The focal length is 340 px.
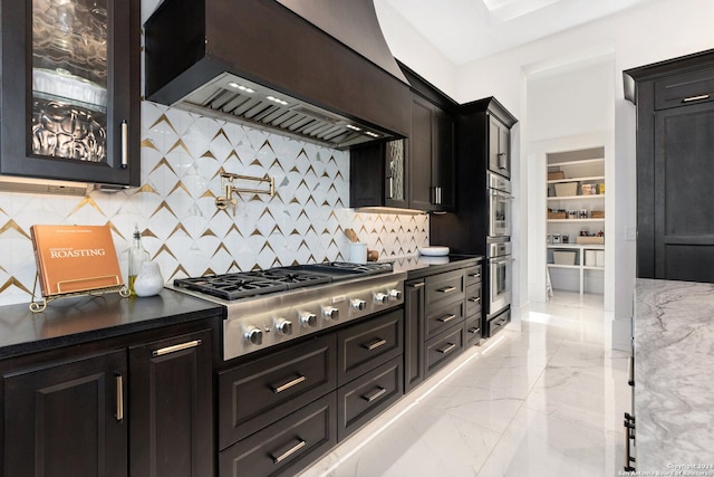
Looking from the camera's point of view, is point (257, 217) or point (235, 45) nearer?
point (235, 45)

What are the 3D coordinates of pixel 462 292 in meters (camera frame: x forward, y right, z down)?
(3.09, 0.95, 0.48)

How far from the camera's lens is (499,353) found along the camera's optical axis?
131 inches

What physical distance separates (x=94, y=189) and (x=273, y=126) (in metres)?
1.04

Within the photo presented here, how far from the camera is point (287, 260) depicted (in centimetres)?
233

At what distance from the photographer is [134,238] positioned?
1605 millimetres

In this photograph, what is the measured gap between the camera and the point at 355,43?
2.05 m

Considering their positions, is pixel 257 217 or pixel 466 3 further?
pixel 466 3

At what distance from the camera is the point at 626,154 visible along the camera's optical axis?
348cm

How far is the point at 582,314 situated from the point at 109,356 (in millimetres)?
5468

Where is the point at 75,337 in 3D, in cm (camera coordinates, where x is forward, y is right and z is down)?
(98, -80, 28)

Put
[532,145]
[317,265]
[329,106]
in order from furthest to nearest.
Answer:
[532,145] → [317,265] → [329,106]

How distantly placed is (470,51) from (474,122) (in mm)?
1383

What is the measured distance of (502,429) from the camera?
2098mm

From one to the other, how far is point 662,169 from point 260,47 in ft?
10.6

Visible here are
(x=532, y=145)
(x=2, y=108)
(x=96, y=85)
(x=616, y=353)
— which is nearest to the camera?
(x=2, y=108)

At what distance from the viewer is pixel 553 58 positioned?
4078mm

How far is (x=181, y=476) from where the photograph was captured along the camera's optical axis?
1.21 meters

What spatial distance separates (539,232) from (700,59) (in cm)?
330

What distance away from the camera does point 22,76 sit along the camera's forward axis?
1142mm

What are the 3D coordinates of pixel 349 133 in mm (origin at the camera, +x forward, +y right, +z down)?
(2418, -51, -740)

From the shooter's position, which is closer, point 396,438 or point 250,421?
point 250,421

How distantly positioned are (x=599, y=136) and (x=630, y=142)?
2.10 meters
